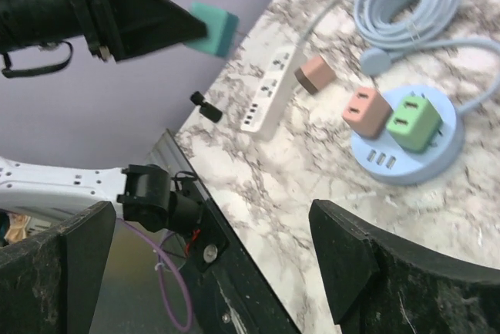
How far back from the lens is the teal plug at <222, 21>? 30.8 centimetres
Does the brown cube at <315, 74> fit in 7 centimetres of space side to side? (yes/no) yes
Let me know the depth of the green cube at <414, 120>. 29.9 centimetres
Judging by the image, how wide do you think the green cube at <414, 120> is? 4.5 centimetres
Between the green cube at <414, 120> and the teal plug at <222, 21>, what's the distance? 19.7 centimetres
